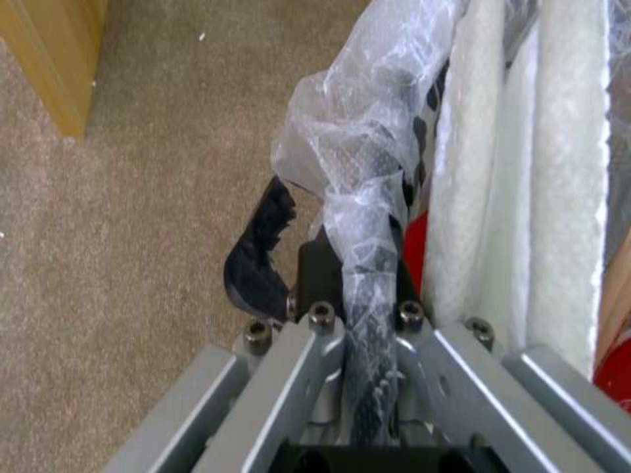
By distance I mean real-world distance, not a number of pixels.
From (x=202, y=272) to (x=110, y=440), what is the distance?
6.30 inches

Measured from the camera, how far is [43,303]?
0.347m

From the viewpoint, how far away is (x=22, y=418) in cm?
31.6

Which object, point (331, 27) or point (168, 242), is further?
point (331, 27)

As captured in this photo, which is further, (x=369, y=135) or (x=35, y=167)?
(x=35, y=167)

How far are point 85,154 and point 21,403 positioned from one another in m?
0.220

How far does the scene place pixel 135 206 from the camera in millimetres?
399

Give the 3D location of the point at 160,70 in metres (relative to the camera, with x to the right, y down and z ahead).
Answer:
(-0.222, -0.182, 0.460)

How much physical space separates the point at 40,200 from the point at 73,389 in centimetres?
17.3

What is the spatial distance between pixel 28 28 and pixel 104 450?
0.316 meters

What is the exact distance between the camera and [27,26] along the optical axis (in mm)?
298

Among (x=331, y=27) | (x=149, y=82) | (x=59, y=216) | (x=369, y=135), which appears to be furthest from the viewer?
(x=331, y=27)

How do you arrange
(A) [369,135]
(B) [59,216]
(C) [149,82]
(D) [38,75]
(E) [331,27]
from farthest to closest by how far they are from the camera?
(E) [331,27]
(C) [149,82]
(B) [59,216]
(D) [38,75]
(A) [369,135]

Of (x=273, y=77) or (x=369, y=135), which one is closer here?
(x=369, y=135)

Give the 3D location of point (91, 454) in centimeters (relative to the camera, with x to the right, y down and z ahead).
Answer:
(-22.6, 16.3, 32.1)

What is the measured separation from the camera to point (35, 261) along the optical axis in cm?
35.6

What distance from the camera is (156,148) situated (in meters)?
0.426

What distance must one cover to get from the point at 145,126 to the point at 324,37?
309mm

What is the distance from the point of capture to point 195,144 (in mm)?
441

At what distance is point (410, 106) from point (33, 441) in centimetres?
41.2

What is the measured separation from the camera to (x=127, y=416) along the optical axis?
0.338 metres

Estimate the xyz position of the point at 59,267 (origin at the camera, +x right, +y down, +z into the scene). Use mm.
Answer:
(-289, 24, 360)

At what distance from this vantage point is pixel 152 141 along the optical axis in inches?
16.83
